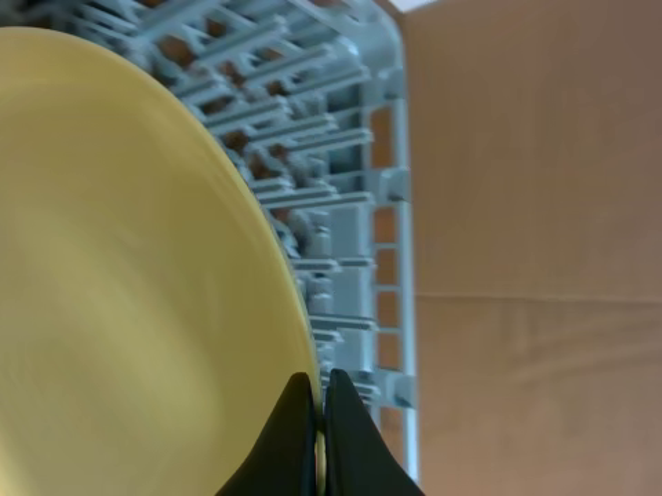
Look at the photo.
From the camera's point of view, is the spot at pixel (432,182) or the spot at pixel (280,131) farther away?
spot at pixel (432,182)
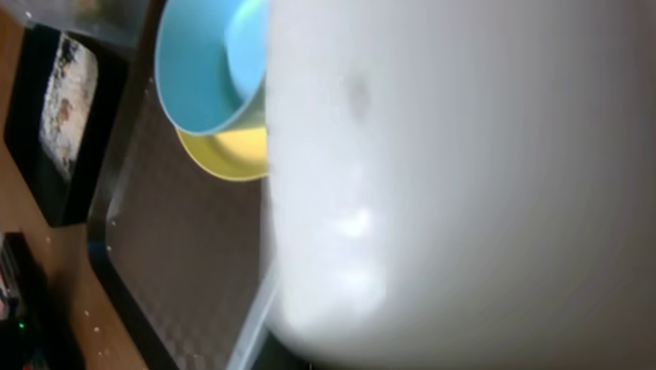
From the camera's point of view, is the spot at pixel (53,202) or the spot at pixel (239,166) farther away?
spot at pixel (53,202)
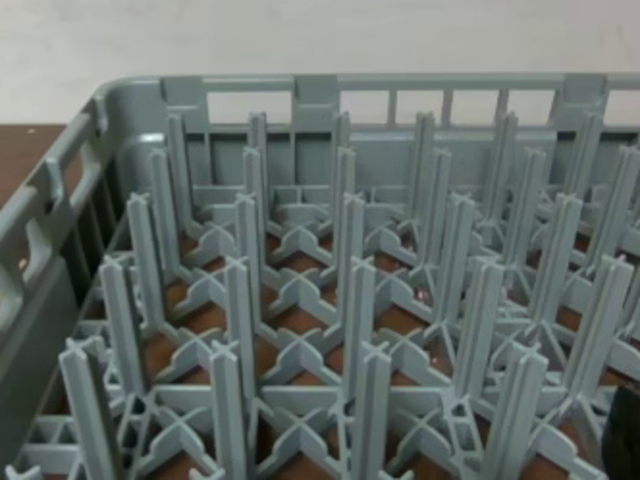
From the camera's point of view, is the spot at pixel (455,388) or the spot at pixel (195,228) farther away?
spot at pixel (195,228)
